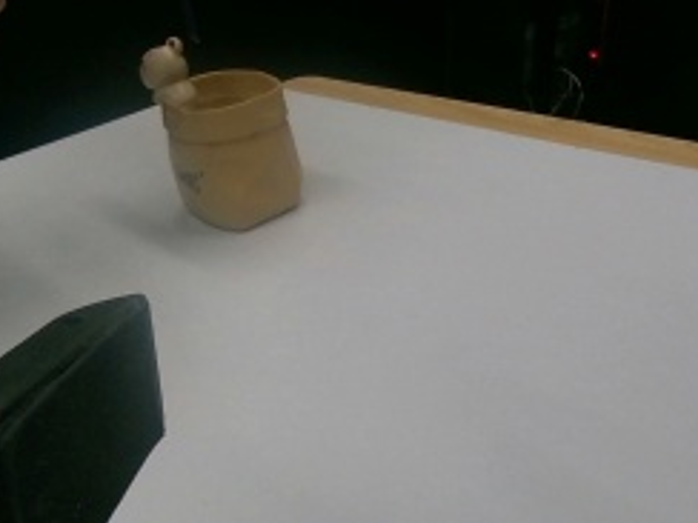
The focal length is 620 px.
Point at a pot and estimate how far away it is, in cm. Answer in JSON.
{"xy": [230, 150], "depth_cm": 34.7}
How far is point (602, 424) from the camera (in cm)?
22.7
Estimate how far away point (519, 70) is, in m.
1.610
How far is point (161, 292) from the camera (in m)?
0.326
